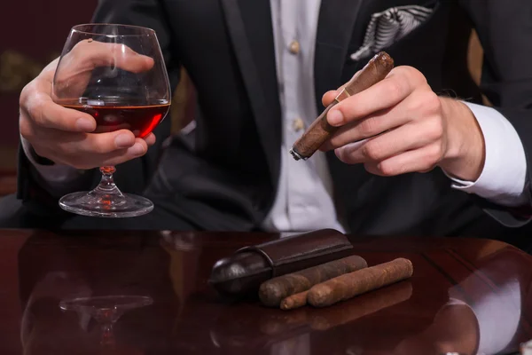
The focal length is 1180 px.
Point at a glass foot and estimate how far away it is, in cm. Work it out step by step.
Position in the image: (105, 200)
Edge pixels: (60, 199), (152, 203)
Apparent size = sqrt((152 - 60)^2 + (203 - 199)^2) = 92 px
Physical size: about 7.6 cm
Depth = focal length * physical size / apparent size = 1180 * 7.6 / 92 = 97.5 cm
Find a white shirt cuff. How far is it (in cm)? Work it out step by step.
Position in the image: (497, 161)
Edge pixels: (491, 107), (503, 204)
Apparent size = sqrt((503 - 491)^2 + (204 - 107)^2) = 98 px
Physical size: about 8.4 cm
Depth = focal length * physical size / apparent size = 1180 * 8.4 / 98 = 101.1 cm
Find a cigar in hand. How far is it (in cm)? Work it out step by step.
Position in the image: (348, 90)
Edge pixels: (293, 158), (387, 54)
Apparent size = sqrt((387 - 293)^2 + (158 - 54)^2) = 140 px
Physical size: about 10.2 cm
Depth = focal length * physical size / apparent size = 1180 * 10.2 / 140 = 86.0 cm
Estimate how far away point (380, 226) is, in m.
1.16
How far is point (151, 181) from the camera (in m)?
1.25
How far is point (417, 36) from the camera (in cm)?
116.9
